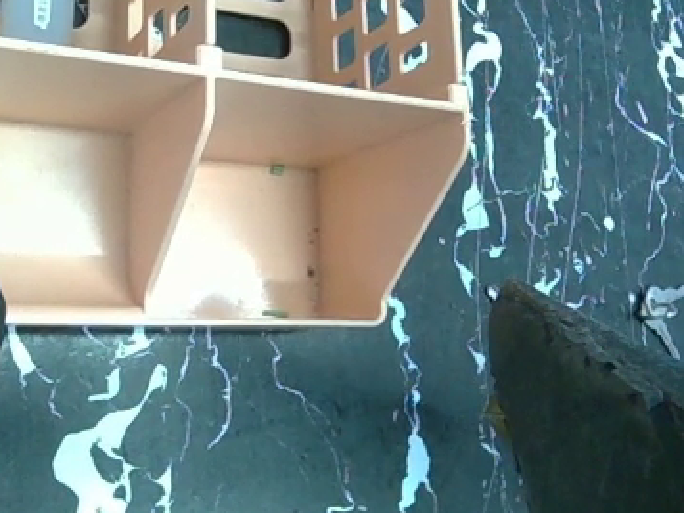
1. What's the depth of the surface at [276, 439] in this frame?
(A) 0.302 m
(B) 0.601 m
A
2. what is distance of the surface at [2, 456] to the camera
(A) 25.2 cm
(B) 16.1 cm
A
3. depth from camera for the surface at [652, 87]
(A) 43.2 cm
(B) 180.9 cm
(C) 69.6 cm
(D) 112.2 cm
A
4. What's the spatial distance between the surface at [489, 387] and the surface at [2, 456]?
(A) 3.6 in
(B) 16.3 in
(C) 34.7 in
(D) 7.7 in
D
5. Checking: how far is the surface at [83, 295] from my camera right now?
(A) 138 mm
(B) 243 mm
B
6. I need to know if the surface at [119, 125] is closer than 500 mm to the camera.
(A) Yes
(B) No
A
